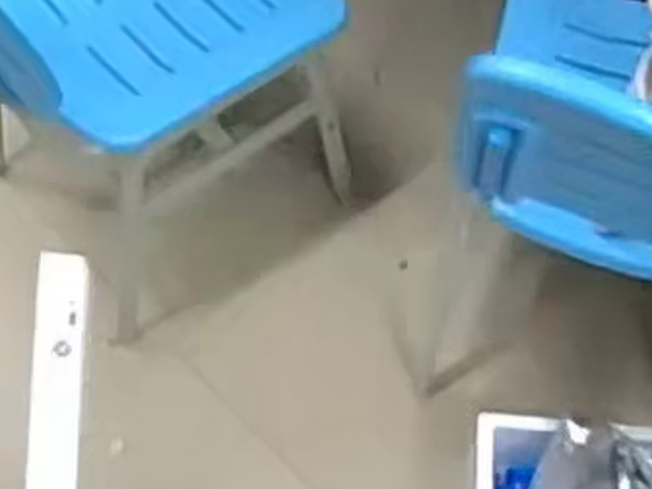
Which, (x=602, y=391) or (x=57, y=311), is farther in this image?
(x=602, y=391)

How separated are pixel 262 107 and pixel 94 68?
11.35 inches

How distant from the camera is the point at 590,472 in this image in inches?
50.17

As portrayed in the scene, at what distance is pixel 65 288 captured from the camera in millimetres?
543

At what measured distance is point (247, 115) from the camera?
5.145 feet

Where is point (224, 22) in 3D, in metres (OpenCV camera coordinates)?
(-0.123, -0.266, 1.358)

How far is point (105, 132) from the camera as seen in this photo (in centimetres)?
128.4

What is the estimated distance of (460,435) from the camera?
1.632 metres

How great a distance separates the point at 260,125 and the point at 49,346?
3.433 ft

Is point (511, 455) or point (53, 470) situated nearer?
point (53, 470)

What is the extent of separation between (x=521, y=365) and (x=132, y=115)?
66.7 cm

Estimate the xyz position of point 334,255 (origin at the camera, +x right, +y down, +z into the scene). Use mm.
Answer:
(12, 16, 1710)

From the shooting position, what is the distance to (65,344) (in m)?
0.531

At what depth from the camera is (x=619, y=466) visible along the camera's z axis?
1270 mm

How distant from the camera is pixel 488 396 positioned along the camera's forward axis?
63.69 inches

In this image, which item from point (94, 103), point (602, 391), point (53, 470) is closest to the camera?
point (53, 470)

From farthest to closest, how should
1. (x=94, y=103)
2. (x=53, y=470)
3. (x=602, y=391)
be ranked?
(x=602, y=391), (x=94, y=103), (x=53, y=470)

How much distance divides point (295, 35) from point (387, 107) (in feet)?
1.818

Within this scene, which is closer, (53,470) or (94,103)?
(53,470)

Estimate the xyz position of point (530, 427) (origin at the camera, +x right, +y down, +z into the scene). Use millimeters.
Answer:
(250, 225, 1392)

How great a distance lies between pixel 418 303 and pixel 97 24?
56.7 cm

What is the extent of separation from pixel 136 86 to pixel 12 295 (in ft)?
2.789

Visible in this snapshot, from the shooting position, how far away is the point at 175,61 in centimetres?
133.0
